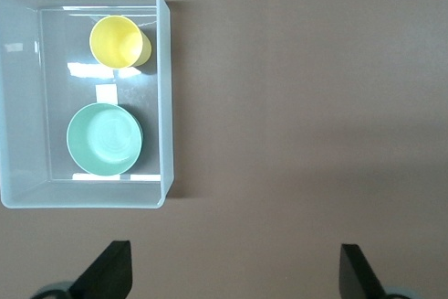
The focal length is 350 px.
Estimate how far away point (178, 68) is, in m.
0.597
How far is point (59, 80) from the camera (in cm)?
59.8
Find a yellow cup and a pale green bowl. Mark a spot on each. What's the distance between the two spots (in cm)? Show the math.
Yellow cup: at (119, 45), depth ~ 57.1 cm
Pale green bowl: at (105, 134), depth ~ 60.7 cm
Difference across the image ~ 15.1 cm
Depth difference = 60.7 - 57.1 = 3.6 cm
Total distance = sqrt(difference across the image**2 + depth difference**2) = sqrt(15.1**2 + 3.6**2) = 15.5 cm
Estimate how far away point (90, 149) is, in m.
0.602
